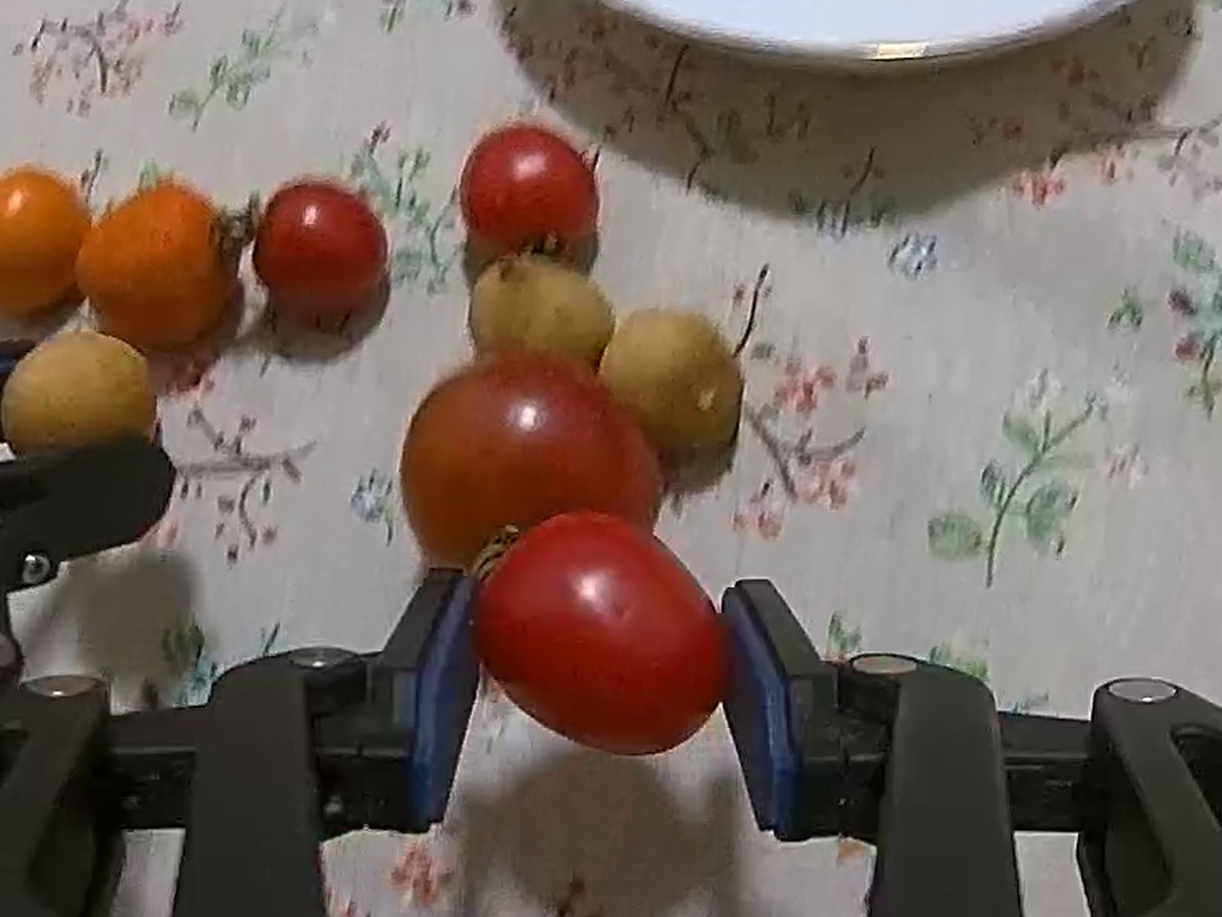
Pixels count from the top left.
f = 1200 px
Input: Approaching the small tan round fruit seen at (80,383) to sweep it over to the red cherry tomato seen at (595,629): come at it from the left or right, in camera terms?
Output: left
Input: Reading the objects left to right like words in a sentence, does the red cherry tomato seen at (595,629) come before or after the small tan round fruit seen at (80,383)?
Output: after
